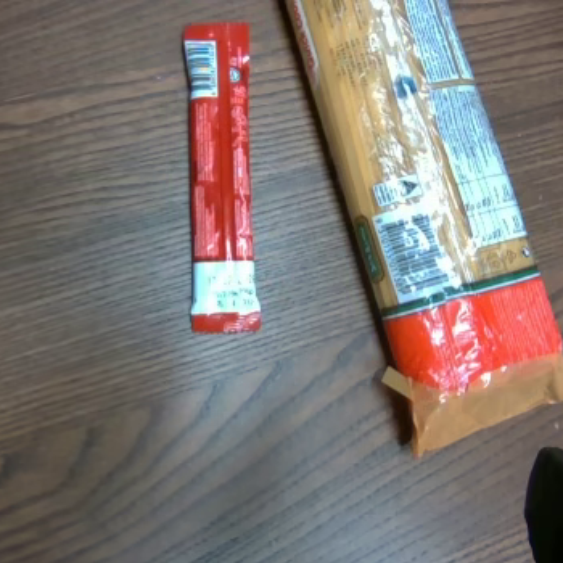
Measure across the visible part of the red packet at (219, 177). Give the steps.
True span ≈ 2.8 cm
Edges: (192, 178), (250, 177)
Span in pixels = √((250 − 192)² + (178 − 177)²) = 58 px
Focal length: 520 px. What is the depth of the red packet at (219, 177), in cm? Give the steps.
Distance from the camera = focal length × true span / span in pixels = 520 × 2.8 / 58 = 25.1 cm
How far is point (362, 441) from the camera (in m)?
0.260
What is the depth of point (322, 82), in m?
0.260
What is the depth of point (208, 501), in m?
0.246
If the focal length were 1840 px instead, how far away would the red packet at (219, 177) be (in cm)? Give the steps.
Distance from the camera = focal length × true span / span in pixels = 1840 × 2.8 / 58 = 88.8 cm
